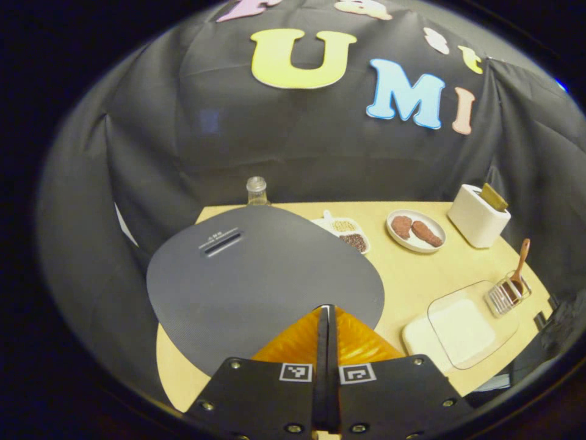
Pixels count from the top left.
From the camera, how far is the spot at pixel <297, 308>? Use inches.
6.2 inches
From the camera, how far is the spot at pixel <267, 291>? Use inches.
6.8 inches
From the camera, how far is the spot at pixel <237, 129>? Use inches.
21.3 inches
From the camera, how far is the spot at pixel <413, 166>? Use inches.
27.4 inches
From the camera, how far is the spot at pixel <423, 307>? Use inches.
13.2 inches
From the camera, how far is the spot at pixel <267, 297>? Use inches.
6.6 inches
